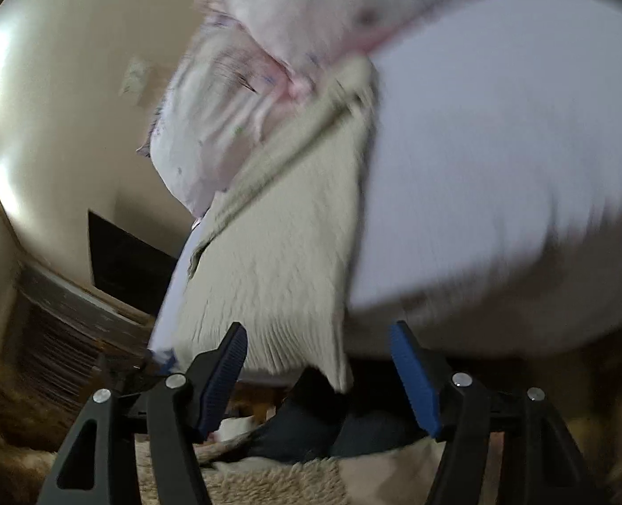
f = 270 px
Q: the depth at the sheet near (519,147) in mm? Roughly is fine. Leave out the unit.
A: 125
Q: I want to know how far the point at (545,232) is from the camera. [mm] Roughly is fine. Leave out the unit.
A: 102
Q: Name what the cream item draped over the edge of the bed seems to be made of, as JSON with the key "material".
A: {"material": "knitted fabric"}
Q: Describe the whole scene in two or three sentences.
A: A tilted view shows a bed with a pale sheet, floral pillows and a cream knitted piece of fabric hanging over its edge. Two black gripper fingers with blue pads reach in from the bottom of the picture. A plain wall and a dark rectangular panel are visible at the left.
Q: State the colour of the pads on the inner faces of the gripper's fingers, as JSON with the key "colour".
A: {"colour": "blue"}
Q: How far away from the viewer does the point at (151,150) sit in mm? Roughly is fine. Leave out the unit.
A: 688
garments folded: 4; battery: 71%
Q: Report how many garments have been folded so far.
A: 4 garments
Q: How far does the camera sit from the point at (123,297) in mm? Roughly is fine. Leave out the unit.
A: 1384
